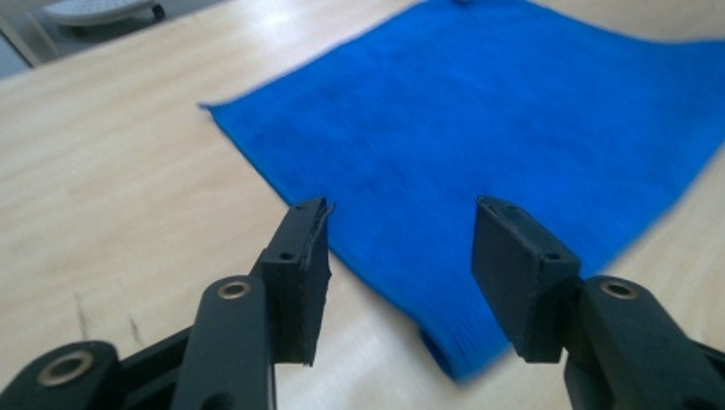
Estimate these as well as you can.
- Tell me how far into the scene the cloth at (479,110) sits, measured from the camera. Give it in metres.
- 0.255 m
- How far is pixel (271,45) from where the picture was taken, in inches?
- 12.9 in
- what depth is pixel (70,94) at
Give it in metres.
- 0.300 m
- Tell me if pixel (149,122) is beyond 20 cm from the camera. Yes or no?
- yes
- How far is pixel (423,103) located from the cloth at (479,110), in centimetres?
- 3.9 cm
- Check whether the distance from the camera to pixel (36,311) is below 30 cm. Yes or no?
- yes
